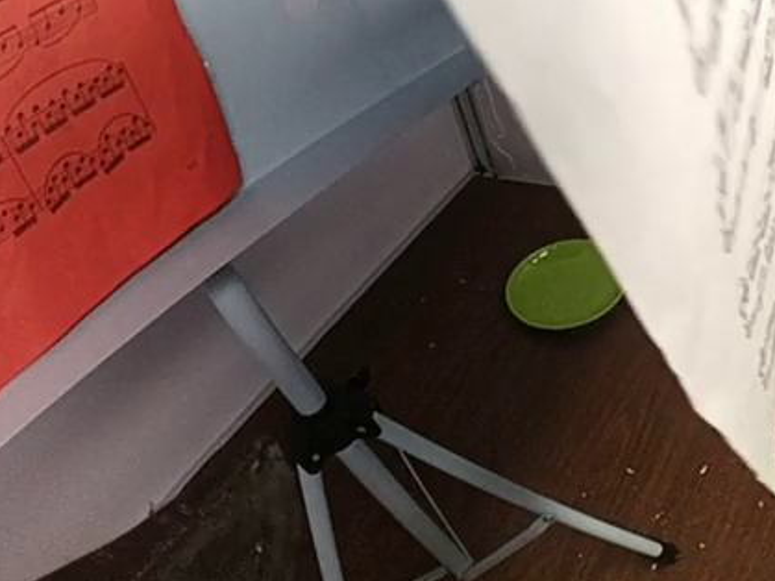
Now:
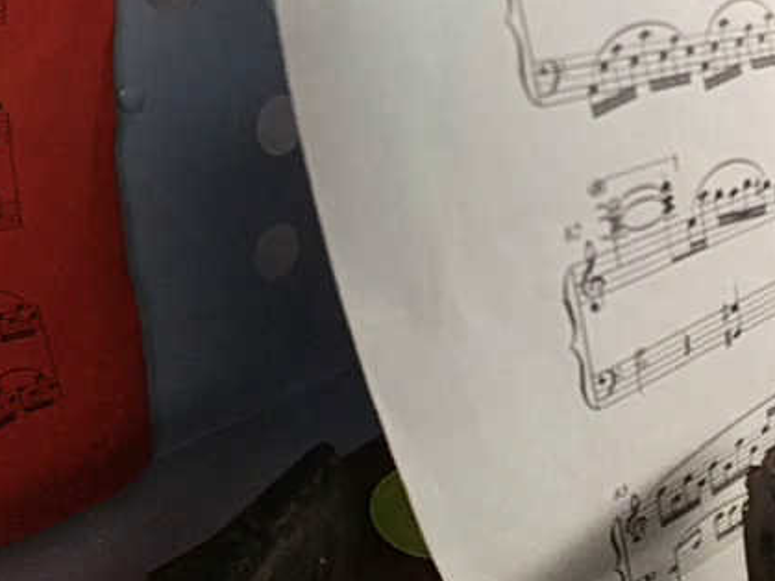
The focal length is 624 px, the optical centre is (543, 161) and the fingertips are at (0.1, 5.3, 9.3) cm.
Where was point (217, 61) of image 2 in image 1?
out of view
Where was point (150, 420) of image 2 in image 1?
[232, 144]
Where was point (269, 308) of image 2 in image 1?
[308, 40]
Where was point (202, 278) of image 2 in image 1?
[245, 25]
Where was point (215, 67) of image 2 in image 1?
out of view
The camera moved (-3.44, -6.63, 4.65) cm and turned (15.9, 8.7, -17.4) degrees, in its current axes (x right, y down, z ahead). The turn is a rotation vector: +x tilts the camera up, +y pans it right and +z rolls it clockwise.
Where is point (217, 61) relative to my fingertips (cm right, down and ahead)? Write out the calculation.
Same point in image 1: out of view, so can't triangulate
Depth ≈ 16.0 cm
Right of the camera ≈ -9.3 cm
Down from the camera ≈ -2.8 cm
From the fingertips = (right, down, depth) - fingertips = (-9.3, -2.8, 16.0) - (0.1, 5.3, 9.3) = (-9.4, -8.1, 6.7) cm
Between the fingers? no
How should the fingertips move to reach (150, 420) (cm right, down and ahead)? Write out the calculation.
Same point in image 1: (232, 144)
Lens distortion: too large to triangulate
Depth ≈ 15.0 cm
Right of the camera ≈ -11.7 cm
Down from the camera ≈ 7.7 cm
From the fingertips = (right, down, depth) - fingertips = (-11.7, 7.7, 15.0) - (0.1, 5.3, 9.3) = (-11.8, 2.4, 5.7) cm
Between the fingers? no
